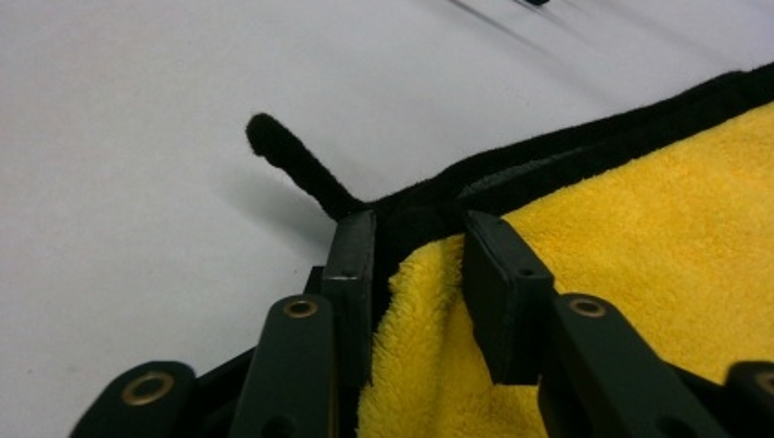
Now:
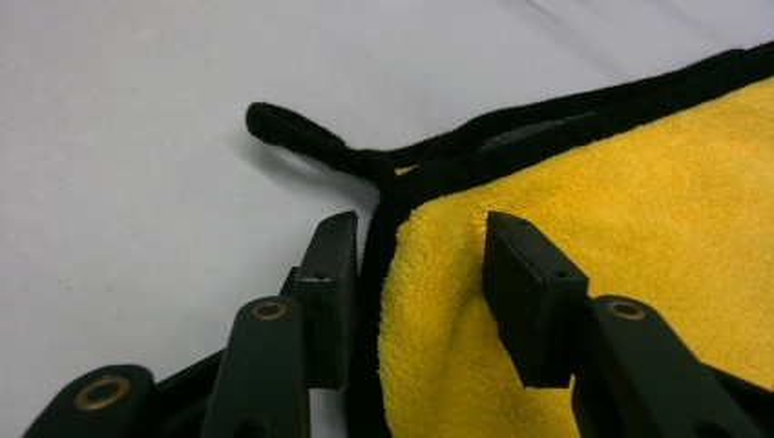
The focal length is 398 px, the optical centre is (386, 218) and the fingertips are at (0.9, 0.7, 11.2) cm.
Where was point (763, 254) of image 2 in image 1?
out of view
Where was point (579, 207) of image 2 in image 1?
[570, 250]
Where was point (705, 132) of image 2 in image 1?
[706, 162]
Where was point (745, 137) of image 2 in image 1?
[751, 166]
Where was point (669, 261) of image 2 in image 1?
[671, 309]
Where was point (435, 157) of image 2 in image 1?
[413, 210]
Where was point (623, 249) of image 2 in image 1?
[620, 296]
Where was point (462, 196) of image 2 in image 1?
[445, 243]
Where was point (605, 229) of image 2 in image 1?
[599, 274]
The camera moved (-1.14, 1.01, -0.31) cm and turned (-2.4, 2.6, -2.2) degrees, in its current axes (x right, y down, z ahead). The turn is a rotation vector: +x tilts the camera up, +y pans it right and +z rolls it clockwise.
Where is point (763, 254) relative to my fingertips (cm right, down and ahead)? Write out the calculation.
Match in image 1: out of view, so can't triangulate
Depth by eye ~ 11.5 cm
Right of the camera = (x - centre x) * depth / focal length = (763 - 386) * 11.5 / 398 = 10.9 cm
Down from the camera = (y - centre y) * depth / focal length = (254 - 218) * 11.5 / 398 = 1.0 cm
From the fingertips = (right, down, depth) - fingertips = (10.9, 1.0, 11.5) - (0.9, 0.7, 11.2) = (10.0, 0.3, 0.3) cm
Between the fingers? no
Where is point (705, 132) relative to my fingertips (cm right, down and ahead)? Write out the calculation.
Match in image 1: (706, 162)
Lens distortion: small
Without the rotation = (706, 162) rotated by (2.4, -2.6, 2.2) degrees = (681, 159)
Parallax in y = 159 - 132 = 27 px
Pixels from centre = 159 - 218 = -59 px
Depth = (focal length * move down - pixels from centre * move ahead) / parallax = (398 * 1.01 - (-59) * (-0.31)) / 27 = (401.98 - 18.29) / 27 = 383.69 / 27 = 14.2 cm
Right of the camera = (x - centre x) * depth / focal length = (705 - 386) * 14.2 / 398 = 11.4 cm
Down from the camera = (y - centre y) * depth / focal length = (132 - 218) * 14.2 / 398 = -3.1 cm
From the fingertips = (right, down, depth) - fingertips = (11.4, -3.1, 14.2) - (0.9, 0.7, 11.2) = (10.5, -3.8, 3.0) cm
Between the fingers? no
